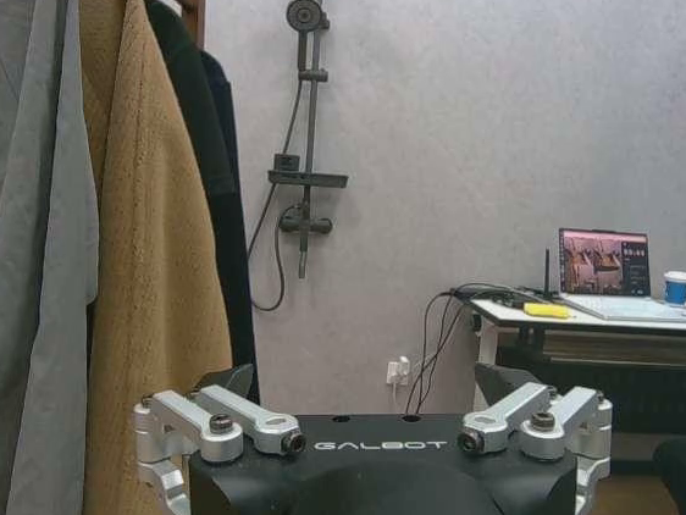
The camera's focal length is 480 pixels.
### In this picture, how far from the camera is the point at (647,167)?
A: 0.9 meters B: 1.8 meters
B

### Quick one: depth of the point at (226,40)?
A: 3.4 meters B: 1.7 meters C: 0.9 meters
B

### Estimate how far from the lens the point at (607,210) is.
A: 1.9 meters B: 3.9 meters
A

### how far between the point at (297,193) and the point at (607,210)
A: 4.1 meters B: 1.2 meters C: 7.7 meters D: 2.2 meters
B

